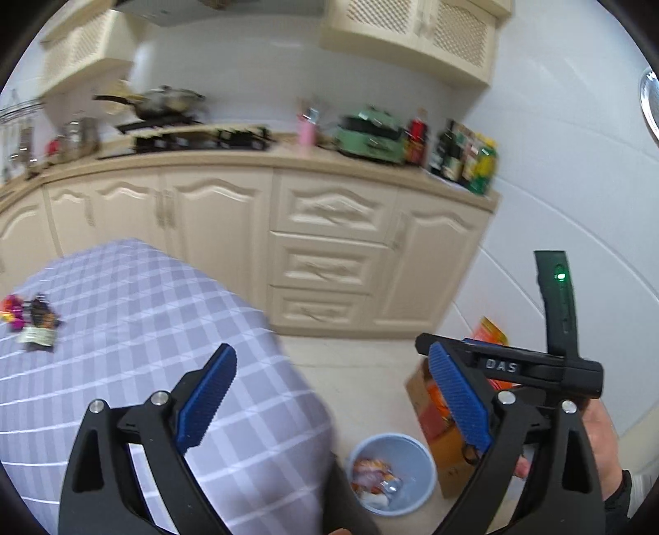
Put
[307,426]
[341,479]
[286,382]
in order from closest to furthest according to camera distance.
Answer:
1. [307,426]
2. [286,382]
3. [341,479]

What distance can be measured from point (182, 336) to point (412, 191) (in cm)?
78.1

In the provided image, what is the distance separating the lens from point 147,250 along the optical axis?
1.066ft

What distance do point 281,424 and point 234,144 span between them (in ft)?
3.16

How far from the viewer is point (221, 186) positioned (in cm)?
71.9

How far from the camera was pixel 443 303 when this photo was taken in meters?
1.09

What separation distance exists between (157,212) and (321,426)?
2.917 feet

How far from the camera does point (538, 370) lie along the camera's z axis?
0.363 ft

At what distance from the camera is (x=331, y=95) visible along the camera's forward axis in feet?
3.34

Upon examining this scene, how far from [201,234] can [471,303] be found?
3.588 feet

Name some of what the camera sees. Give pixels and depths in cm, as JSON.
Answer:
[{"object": "purple checked cloth", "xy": [136, 329], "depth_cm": 20.7}, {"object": "light blue trash bin", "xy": [397, 470], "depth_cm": 61.2}]

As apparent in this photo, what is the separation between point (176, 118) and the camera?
0.74 m

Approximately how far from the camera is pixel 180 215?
29.50 inches

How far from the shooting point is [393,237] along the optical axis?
875mm

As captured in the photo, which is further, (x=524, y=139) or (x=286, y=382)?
(x=524, y=139)

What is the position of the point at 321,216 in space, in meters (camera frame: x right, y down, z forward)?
(-0.034, -0.192, 0.813)

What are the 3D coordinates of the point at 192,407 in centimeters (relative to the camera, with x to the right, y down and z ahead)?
(-4.6, 4.4, 6.7)

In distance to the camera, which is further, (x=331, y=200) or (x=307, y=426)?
(x=331, y=200)
